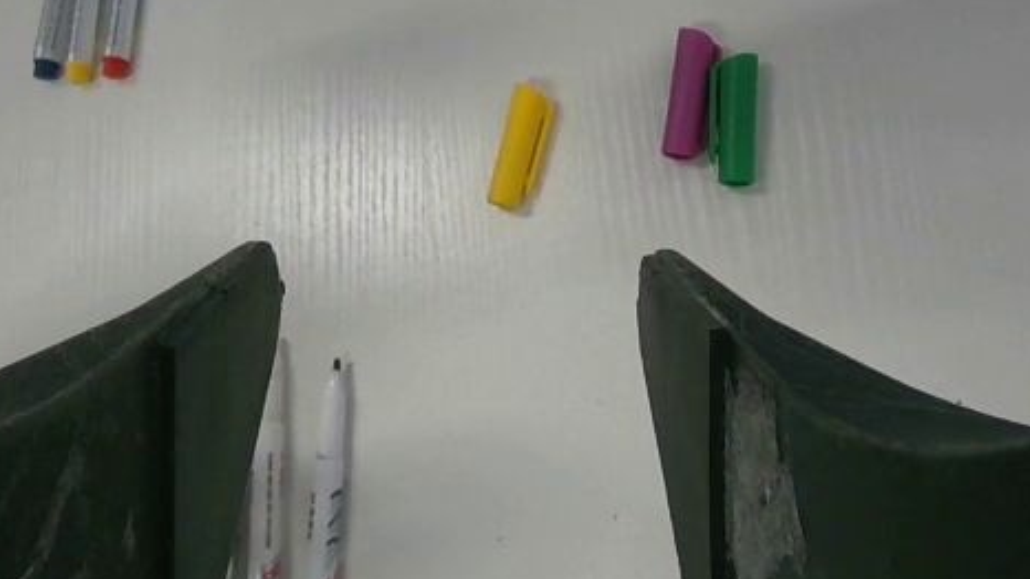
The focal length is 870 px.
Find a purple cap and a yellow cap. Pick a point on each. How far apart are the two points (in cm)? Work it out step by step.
Purple cap: pixel (684, 135), depth ~ 27.3 cm
Yellow cap: pixel (531, 111), depth ~ 29.3 cm
Gap in the image plane ~ 4.8 cm
Depth gap = 29.3 - 27.3 = 2.0 cm
Straight-line distance = sqrt(gap in the image plane**2 + depth gap**2) = sqrt(4.8**2 + 2.0**2) = 5.2 cm
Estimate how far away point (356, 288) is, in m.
0.308
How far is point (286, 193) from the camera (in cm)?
32.7
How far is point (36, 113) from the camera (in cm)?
38.0
